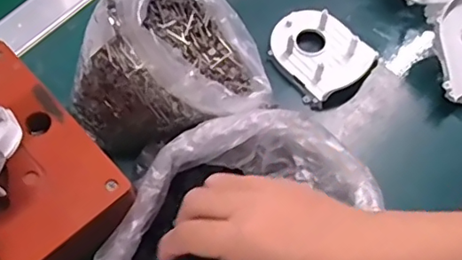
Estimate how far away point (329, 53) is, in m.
0.431
